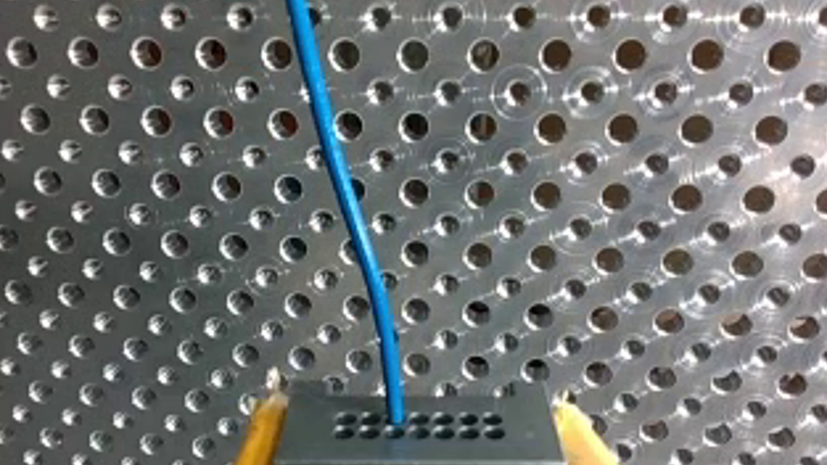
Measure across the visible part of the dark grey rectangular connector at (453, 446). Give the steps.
Actual size ≈ 3.9 cm
Edge pixels: (278, 446), (558, 446)
Size in the image = 558 − 278 = 280 px
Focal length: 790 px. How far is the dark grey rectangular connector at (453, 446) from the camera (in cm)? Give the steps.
Distance = focal length × actual size / size in the image = 790 × 3.9 / 280 = 11.0 cm
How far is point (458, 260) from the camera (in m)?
0.252
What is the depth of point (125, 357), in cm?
28.5
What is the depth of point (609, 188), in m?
0.239
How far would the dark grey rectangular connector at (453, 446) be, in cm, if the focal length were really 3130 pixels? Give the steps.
Distance = focal length × actual size / size in the image = 3130 × 3.9 / 280 = 43.6 cm
